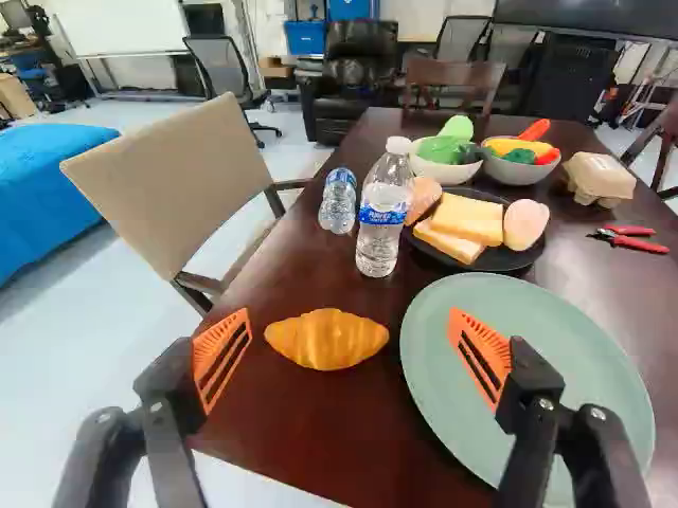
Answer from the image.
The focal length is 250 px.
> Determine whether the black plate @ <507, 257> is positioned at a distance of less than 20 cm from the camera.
No
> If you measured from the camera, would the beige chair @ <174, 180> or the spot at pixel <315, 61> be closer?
The beige chair @ <174, 180>
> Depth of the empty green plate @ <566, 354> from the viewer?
28.8 cm
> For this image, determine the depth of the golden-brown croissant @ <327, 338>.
26.8 cm
